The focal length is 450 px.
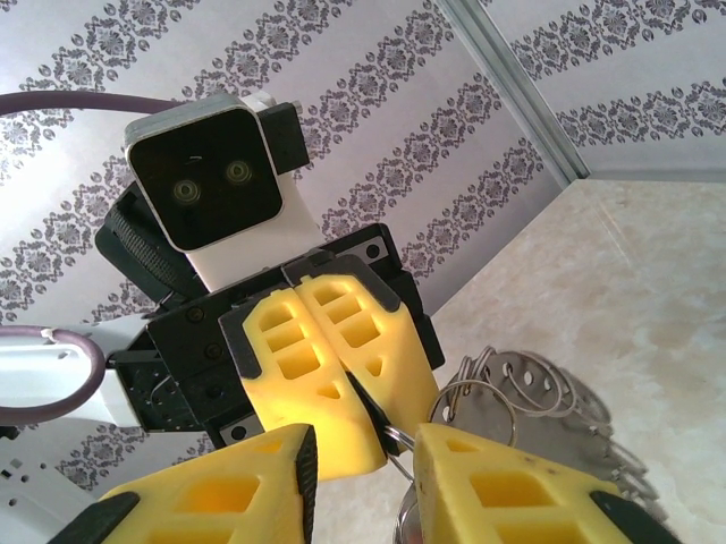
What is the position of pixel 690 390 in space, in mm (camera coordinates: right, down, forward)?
(264, 92, 356)

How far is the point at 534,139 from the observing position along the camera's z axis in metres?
0.760

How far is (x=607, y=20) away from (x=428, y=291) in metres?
0.457

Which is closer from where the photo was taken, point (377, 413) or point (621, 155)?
point (377, 413)

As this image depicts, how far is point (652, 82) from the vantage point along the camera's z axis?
20.77 inches

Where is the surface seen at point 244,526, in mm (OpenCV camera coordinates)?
(-15, 32, 56)

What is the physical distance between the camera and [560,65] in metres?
0.629

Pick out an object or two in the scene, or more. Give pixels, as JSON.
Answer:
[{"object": "keyring", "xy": [518, 390]}]

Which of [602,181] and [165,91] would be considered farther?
[602,181]

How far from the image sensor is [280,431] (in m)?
0.085

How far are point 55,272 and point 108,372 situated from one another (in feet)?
1.637

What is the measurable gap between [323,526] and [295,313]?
0.496 m

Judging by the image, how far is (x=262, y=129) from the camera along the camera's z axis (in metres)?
0.151

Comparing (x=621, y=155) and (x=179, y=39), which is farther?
(x=621, y=155)

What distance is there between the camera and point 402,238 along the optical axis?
2.483 feet

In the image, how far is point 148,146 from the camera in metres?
0.139

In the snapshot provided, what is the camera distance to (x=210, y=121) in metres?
0.143

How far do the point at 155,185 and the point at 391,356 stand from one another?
95 mm
